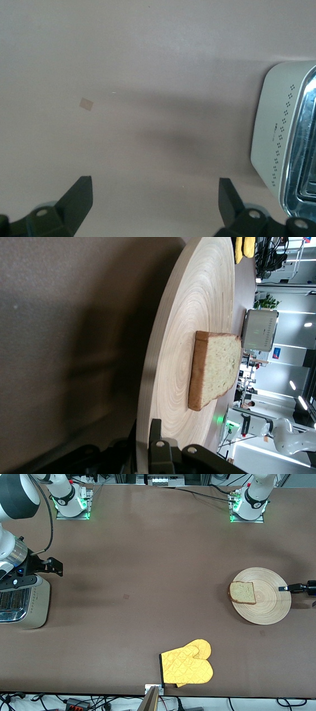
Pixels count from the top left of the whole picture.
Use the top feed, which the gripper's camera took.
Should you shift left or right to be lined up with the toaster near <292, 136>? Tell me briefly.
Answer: Right!
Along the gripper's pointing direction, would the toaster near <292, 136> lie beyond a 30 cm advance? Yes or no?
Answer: no
